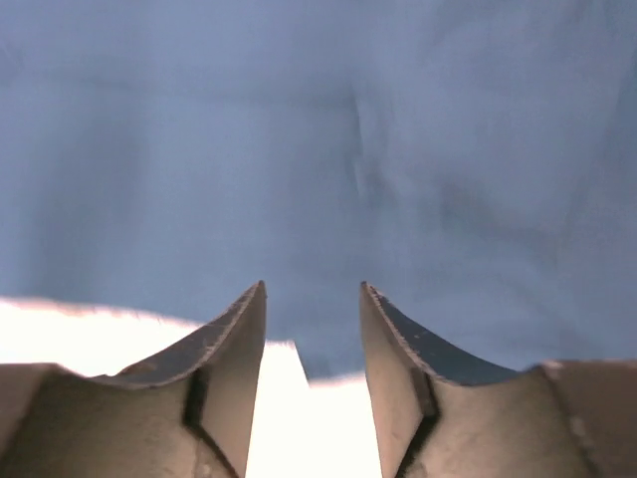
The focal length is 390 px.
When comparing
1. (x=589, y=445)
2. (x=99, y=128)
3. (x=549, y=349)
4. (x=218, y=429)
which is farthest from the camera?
(x=99, y=128)

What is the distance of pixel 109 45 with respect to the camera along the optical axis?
393mm

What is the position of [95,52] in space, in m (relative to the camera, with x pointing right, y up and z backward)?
(-0.228, 0.193, -0.396)

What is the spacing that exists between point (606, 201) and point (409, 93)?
176mm

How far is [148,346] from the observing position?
0.36m

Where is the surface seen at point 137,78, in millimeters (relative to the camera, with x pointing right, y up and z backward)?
(-178, 161, -385)

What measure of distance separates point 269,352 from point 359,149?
0.634 feet

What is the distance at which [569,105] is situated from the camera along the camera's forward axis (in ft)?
1.00

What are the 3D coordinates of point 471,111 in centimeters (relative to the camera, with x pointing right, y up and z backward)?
(12.8, 10.7, -32.0)

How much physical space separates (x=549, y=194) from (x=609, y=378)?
1.044 ft

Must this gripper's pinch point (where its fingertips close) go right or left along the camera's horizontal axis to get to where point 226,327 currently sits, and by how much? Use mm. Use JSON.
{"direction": "left", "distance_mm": 21}

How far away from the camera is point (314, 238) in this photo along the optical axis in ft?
1.11

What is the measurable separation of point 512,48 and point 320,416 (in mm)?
346

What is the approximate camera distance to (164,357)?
8.3 centimetres

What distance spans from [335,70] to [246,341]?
0.30 meters

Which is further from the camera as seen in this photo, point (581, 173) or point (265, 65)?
point (265, 65)

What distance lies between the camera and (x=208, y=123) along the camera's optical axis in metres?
0.37

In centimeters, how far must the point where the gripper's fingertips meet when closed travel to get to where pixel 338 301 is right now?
18.7

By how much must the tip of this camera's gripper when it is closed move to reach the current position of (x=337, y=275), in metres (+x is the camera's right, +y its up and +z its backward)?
(0.020, -0.010, -0.185)

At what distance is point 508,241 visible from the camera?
0.31m

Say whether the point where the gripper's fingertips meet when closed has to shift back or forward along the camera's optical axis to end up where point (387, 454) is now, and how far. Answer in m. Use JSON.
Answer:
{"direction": "back", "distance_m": 0.056}

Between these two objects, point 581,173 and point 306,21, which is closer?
point 581,173

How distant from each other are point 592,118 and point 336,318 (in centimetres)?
25.8

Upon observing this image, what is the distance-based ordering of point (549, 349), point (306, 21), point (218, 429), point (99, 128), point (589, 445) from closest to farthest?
point (589, 445) → point (218, 429) → point (549, 349) → point (306, 21) → point (99, 128)

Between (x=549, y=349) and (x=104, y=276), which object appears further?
(x=104, y=276)

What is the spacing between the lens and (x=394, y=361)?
3.30 inches

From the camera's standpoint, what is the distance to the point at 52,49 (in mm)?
408
